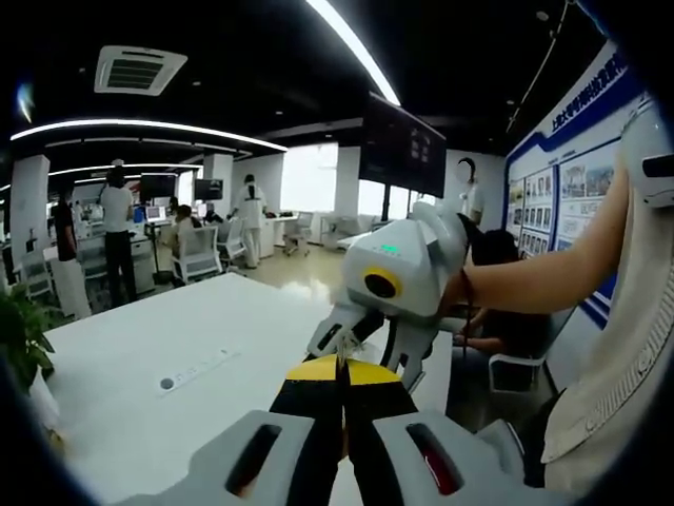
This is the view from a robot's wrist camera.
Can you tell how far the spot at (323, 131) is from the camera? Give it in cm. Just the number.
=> 433.1
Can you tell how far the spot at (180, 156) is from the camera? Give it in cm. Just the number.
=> 514.3
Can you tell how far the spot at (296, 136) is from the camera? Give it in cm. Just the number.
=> 500.7
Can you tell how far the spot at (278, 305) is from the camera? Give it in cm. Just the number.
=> 88.3
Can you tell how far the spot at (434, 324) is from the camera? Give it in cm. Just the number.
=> 16.2
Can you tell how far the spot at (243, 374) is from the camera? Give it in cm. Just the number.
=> 47.2
